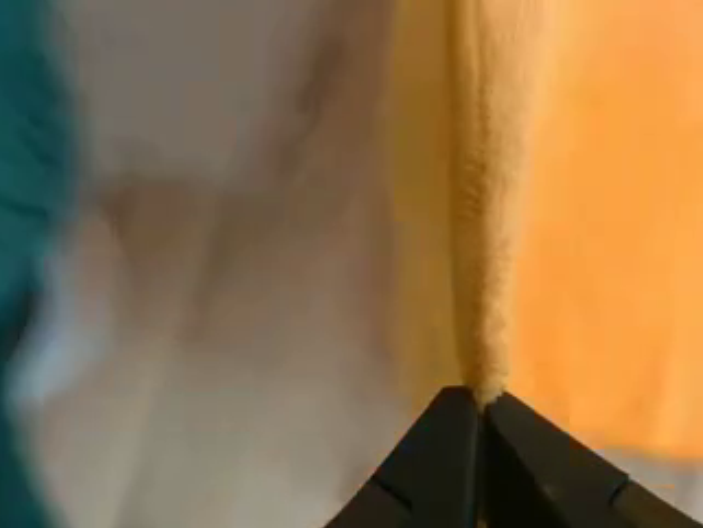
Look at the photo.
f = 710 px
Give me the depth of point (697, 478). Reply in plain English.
Close to 30.4 cm.
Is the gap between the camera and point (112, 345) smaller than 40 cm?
Yes
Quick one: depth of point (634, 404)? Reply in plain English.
Looks like 30.0 cm.
